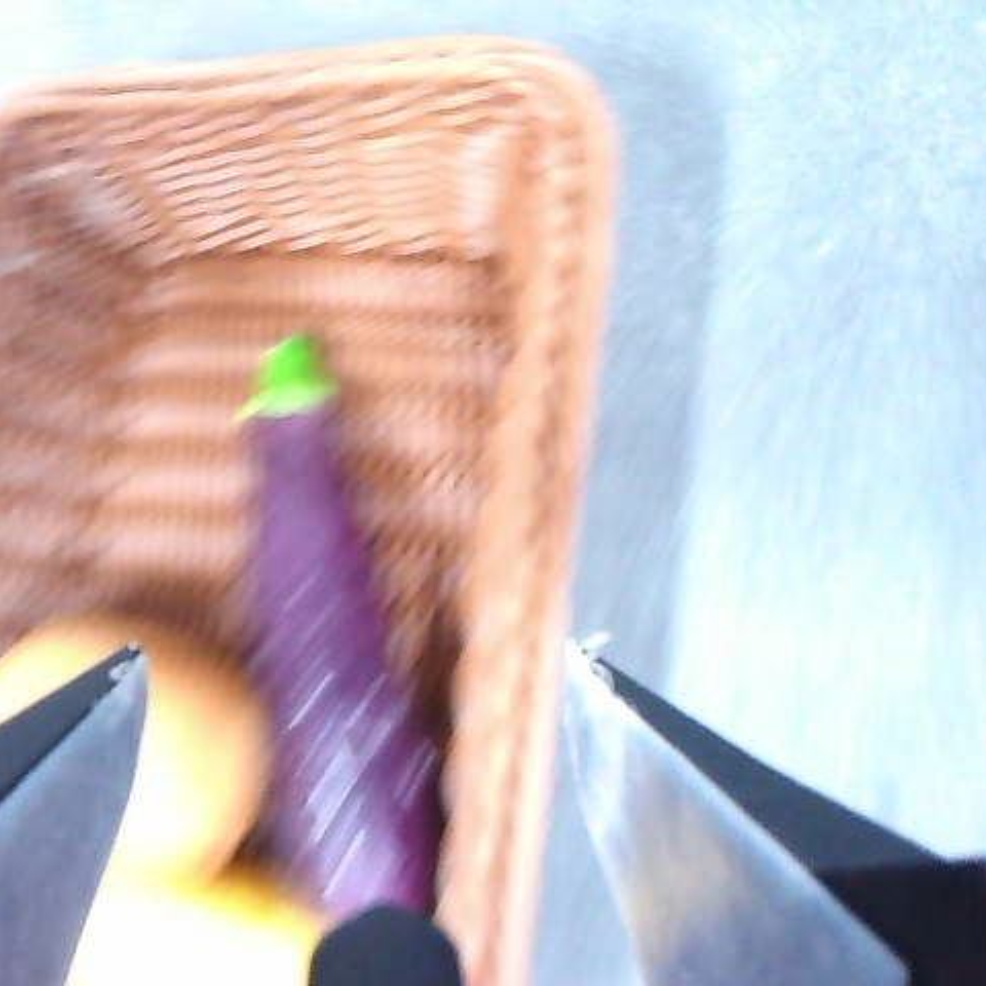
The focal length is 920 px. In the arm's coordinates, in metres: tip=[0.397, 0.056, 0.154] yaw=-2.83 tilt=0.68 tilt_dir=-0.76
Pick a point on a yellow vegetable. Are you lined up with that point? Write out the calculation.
Yellow vegetable: pixel (196, 931)
Where the gripper would land if lowered straight down: (501, 678)
Error right in the image ≈ 0.019 m (as if seen from straight overhead; perspective puts the point's pixel left of the landing spot)
Error up in the image ≈ -0.017 m
Image right, in the arm's axes = (cos(yaw), sin(yaw)) = (cos(-2.83), sin(-2.83)) = (-0.952, -0.307)
Image up, in the arm's axes = (-sin(yaw), cos(yaw)) = (0.307, -0.952)
Move = error right · image right + error up · image up = 0.019 · (-0.952, -0.307) + (-0.017) · (0.307, -0.952) = (-0.023, 0.010) m
Goal = tip + move = (0.397, 0.056) + (-0.023, 0.010) = (0.374, 0.066) m
Distance to move = √((-0.023)² + 0.010²) = 0.025 m
Lined up (within 0.02 m)? 0.025 ≥ 0.02, so no
